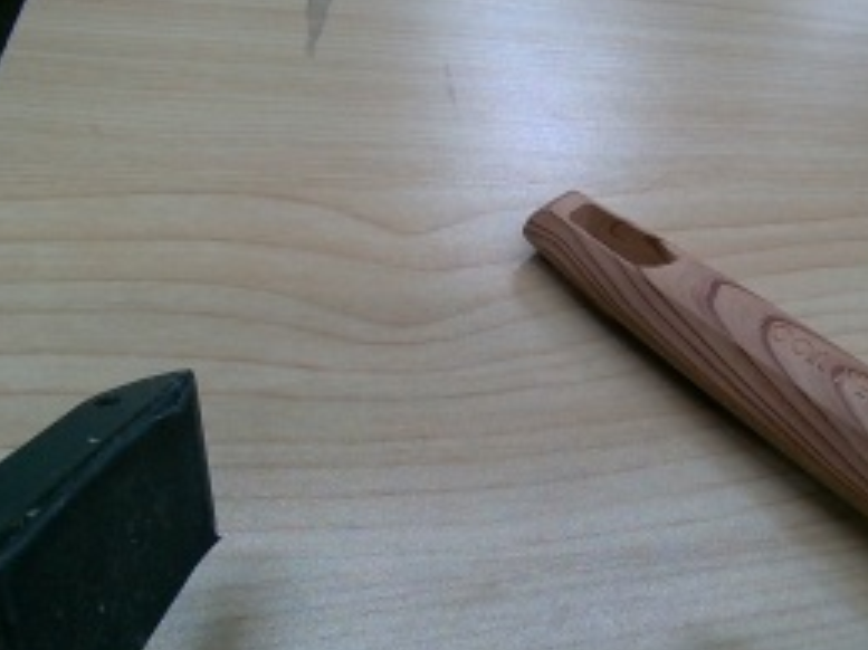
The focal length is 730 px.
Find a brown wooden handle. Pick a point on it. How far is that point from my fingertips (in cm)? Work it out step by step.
Where the fingertips would meet: at (557, 398), depth ≈ 11.2 cm
Brown wooden handle: at (839, 420), depth ≈ 12.0 cm
Forward = object depth − fingertip depth = 12.0 − 11.2 = 0.8 cm
Right of the fingertips ≈ 4.7 cm
Down from the fingertips ≈ 0.4 cm
Straight-line distance = √(forward² + right² + down²) = √(0.8² + 4.7² + 0.4²) = 4.8 cm
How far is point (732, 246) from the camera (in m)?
0.164
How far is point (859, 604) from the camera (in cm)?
11.9
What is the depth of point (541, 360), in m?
0.140
